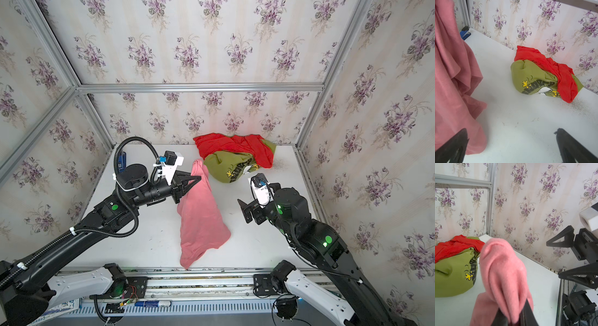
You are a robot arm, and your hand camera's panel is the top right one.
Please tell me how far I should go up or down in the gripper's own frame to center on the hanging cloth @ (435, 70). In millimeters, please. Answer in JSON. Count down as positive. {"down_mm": -39}
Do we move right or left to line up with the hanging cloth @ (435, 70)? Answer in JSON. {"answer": "left"}
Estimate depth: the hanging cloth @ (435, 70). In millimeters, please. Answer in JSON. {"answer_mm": 136}
